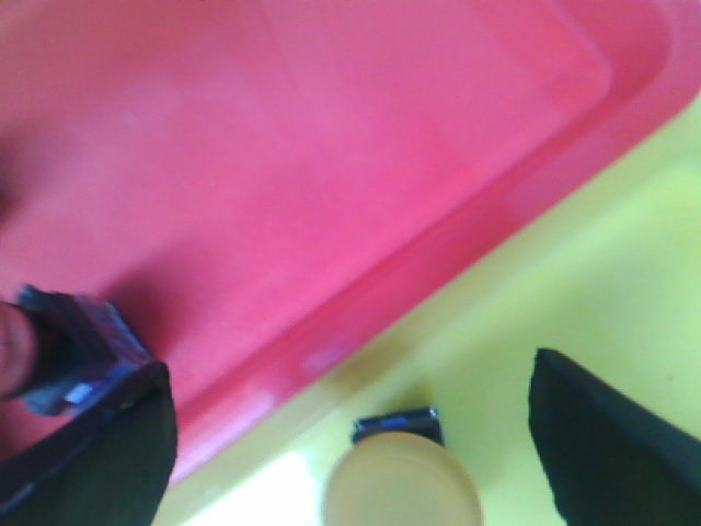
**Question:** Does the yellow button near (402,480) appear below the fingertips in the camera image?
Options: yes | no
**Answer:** yes

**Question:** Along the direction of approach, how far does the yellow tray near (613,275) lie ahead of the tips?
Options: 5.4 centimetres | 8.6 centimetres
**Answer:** 8.6 centimetres

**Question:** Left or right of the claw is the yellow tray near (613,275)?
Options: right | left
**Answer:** right

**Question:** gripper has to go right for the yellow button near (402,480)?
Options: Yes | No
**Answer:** Yes

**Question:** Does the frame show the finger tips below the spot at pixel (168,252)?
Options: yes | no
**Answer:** yes

